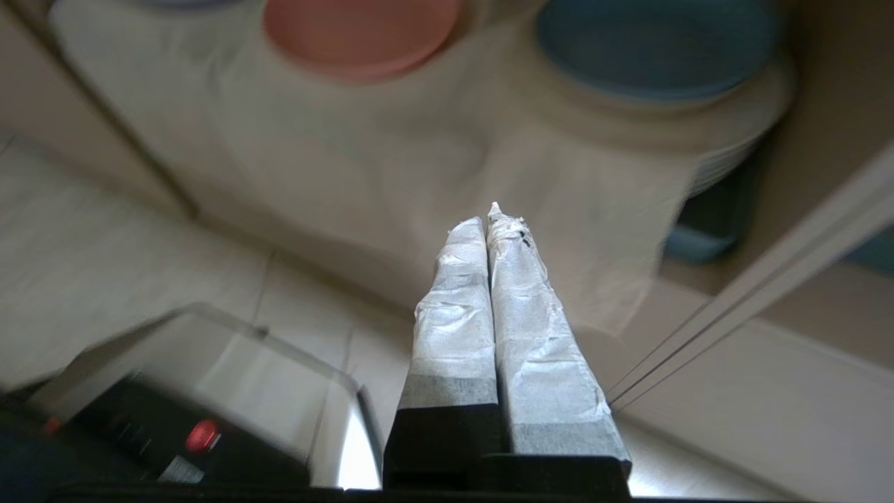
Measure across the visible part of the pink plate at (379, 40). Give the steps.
Actual size: about 17.0 cm
Endpoints: (272, 40), (444, 40)
Size in pixels = 444 - 272 = 172 px
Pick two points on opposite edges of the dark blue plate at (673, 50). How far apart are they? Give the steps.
Actual size: about 17.7 cm
Endpoints: (543, 50), (773, 50)
Size in pixels = 773 - 543 = 230 px
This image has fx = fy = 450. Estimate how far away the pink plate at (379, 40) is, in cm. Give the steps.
Depth = focal length * actual size / size in pixels = 450 * 17.0 / 172 = 44.5 cm
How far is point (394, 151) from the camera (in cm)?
41.8
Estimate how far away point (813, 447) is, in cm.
49.9
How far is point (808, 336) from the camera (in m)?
0.355
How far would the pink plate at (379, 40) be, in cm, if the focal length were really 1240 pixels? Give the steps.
Depth = focal length * actual size / size in pixels = 1240 * 17.0 / 172 = 122.6 cm
